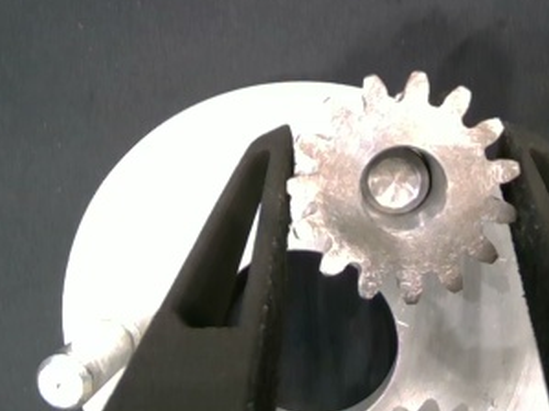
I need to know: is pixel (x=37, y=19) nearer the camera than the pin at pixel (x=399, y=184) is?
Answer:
No
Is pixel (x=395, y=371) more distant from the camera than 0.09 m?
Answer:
Yes
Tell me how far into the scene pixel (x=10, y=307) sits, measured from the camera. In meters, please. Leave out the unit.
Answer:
0.186
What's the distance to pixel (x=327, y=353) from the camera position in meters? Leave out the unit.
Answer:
0.166
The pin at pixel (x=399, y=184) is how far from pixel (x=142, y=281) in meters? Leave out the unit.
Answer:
0.087
